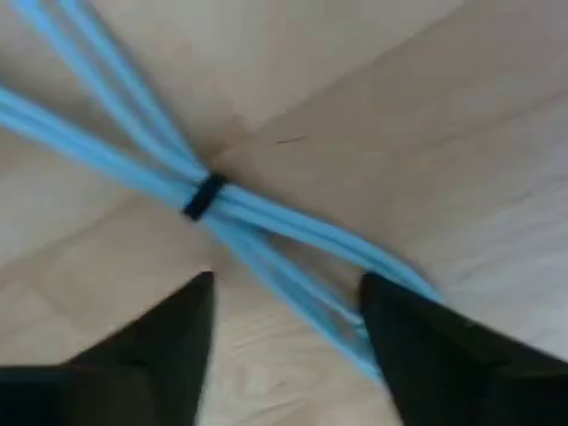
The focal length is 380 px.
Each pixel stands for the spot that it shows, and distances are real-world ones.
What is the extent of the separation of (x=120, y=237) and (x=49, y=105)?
0.036 m

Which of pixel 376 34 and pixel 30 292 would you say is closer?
pixel 376 34

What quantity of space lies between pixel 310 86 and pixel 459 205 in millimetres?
42

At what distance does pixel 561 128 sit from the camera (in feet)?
0.257

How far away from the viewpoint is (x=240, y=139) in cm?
8.3

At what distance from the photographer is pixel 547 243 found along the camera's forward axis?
0.091m

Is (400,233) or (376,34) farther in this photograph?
(400,233)

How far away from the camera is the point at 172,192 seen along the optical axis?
0.277 ft

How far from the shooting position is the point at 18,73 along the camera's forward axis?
78 mm

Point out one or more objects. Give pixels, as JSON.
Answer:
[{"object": "blue cable", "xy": [102, 154]}]

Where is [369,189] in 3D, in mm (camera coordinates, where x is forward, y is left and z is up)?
(87, -19, 5)

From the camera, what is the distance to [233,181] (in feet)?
0.288

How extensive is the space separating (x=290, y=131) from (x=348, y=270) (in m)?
0.039

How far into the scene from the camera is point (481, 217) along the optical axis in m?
0.089

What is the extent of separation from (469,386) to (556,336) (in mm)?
58

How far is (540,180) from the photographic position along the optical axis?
84mm

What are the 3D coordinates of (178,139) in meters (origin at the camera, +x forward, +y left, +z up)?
(0.081, 0.023, 0.016)
